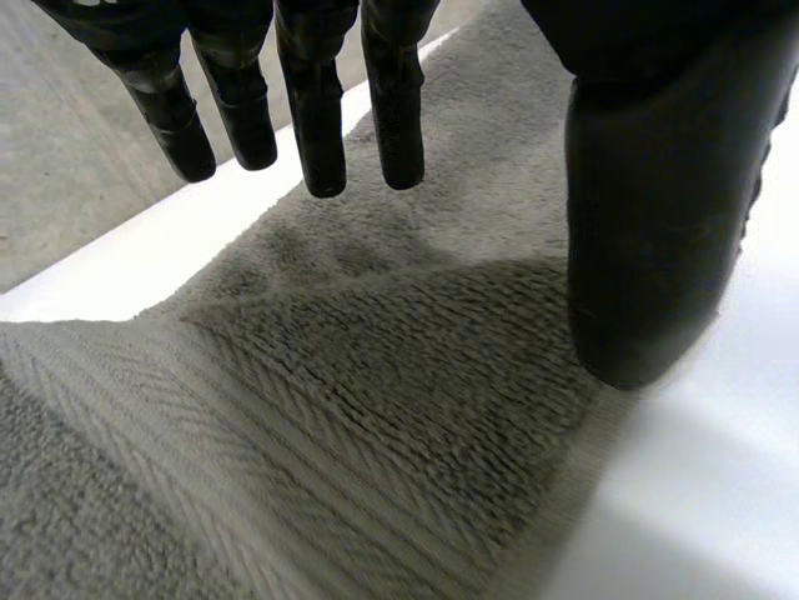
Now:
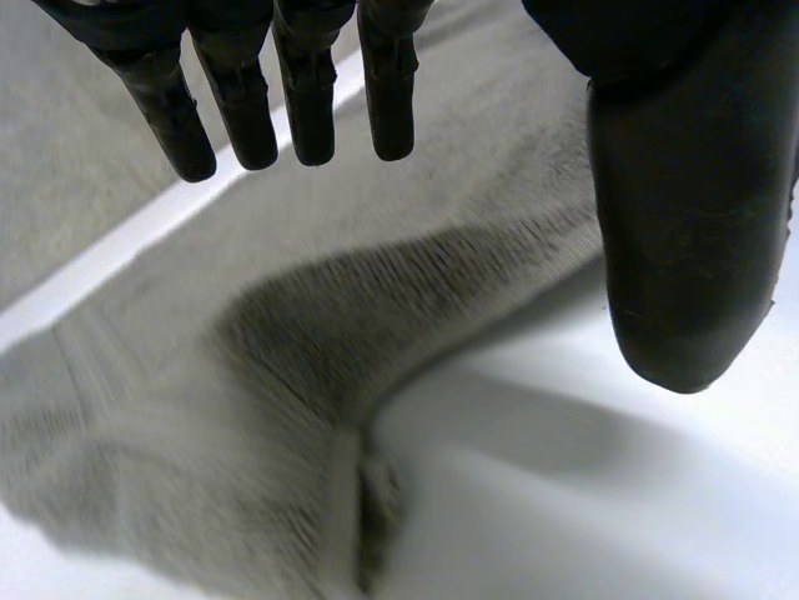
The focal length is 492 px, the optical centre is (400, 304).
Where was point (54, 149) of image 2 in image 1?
[49, 151]
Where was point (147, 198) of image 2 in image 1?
[141, 206]
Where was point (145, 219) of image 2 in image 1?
[132, 228]
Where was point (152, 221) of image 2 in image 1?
[137, 232]
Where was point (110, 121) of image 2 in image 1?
[110, 127]
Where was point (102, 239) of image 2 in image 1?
[89, 244]
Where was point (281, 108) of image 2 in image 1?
[290, 125]
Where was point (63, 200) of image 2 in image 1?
[53, 202]
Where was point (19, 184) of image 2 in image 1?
[9, 183]
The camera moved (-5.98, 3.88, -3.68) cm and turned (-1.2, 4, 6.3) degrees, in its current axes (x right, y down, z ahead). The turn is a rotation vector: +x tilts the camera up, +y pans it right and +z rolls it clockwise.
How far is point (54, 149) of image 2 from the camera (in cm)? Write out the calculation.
Match in image 1: (49, 151)
Lens distortion: small
Without the rotation = (49, 151) rotated by (1.2, -4, -6.3) degrees = (-25, 175)
Disparity in x = -25 - 54 = -79 px
Pixels from centre = -25 - 400 = -425 px
Depth = (focal length * move right - pixels from centre * move ahead) / disparity = (492 * (-5.98) - (-425) * (-3.68)) / (-79) = (-2942.16 - 1564) / (-79) = -4506.16 / (-79) = 57.0 cm
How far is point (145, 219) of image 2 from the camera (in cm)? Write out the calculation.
Match in image 1: (132, 228)
Lens distortion: small
Without the rotation = (132, 228) rotated by (1.2, -4, -6.3) degrees = (77, 247)
Disparity in x = 77 - 145 = -68 px
Pixels from centre = 77 - 400 = -323 px
Depth = (focal length * move right - pixels from centre * move ahead) / disparity = (492 * (-5.98) - (-323) * (-3.68)) / (-68) = (-2942.16 - 1188.64) / (-68) = -4130.8 / (-68) = 60.7 cm
